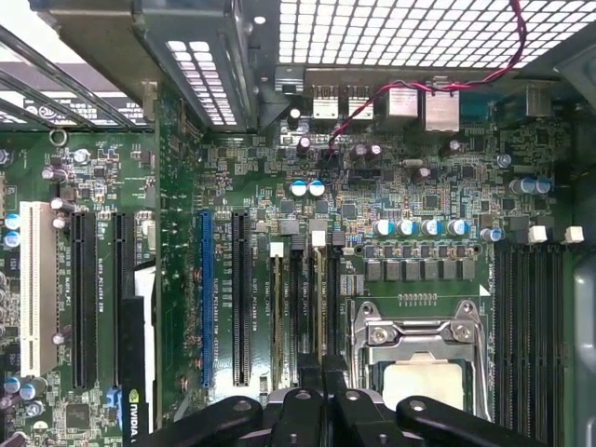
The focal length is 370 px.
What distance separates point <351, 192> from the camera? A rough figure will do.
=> 201mm
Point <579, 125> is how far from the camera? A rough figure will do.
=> 202mm
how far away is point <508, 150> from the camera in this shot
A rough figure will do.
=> 206mm
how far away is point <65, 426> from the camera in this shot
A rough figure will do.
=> 192mm
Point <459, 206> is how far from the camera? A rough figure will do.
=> 204mm
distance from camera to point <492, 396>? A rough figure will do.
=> 202mm
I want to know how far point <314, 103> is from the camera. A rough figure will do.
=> 184mm
